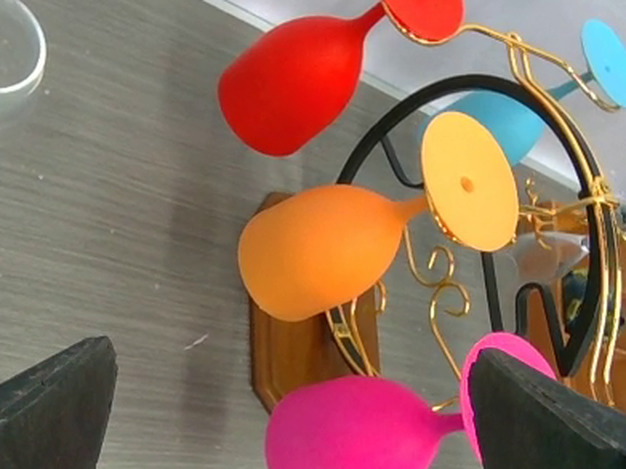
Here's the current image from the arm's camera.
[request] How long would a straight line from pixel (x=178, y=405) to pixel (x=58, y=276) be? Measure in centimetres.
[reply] 13.6 cm
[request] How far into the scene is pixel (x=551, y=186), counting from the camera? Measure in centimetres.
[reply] 88.6 cm
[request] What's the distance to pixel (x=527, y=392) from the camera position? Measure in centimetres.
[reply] 11.1 cm
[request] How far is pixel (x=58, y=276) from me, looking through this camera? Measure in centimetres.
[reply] 46.2 cm
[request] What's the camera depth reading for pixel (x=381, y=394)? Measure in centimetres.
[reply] 33.6 cm
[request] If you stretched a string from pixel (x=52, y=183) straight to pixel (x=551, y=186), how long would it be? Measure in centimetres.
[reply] 67.0 cm
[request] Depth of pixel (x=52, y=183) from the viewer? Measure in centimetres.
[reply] 47.9 cm
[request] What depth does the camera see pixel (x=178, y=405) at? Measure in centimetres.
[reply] 48.6 cm
